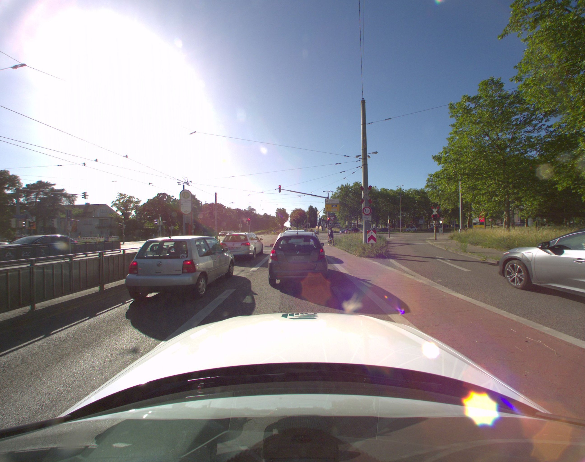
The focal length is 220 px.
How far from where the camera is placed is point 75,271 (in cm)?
497

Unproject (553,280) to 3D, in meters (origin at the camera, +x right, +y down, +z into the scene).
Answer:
(5.55, 1.09, 4.73)

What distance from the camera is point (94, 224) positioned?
6463 centimetres

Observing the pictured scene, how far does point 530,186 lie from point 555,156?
4.76 metres

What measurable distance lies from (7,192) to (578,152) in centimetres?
10152

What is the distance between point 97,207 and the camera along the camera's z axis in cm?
7820

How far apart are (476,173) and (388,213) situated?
202 ft

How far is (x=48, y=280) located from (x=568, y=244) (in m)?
10.8

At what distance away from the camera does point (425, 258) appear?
11327 millimetres

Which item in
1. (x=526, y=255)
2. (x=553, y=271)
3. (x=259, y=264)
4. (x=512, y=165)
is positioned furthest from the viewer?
(x=512, y=165)

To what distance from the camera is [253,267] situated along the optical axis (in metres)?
9.23

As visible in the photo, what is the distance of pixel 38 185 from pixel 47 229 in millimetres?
13003

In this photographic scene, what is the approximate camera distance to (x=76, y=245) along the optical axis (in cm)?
1425

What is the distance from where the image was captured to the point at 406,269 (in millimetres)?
8353

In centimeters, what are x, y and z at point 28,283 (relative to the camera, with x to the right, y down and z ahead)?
(-502, 99, 410)

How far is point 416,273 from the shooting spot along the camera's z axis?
7519 millimetres

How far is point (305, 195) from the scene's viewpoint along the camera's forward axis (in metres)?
25.3

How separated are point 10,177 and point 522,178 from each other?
10356 centimetres

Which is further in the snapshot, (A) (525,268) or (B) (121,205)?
(B) (121,205)

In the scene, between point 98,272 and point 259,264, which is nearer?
point 98,272

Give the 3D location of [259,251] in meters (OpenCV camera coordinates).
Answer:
(-2.26, 1.31, 13.42)

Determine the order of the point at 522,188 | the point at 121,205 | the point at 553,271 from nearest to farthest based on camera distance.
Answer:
the point at 553,271 → the point at 522,188 → the point at 121,205

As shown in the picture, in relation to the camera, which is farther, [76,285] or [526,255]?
[526,255]
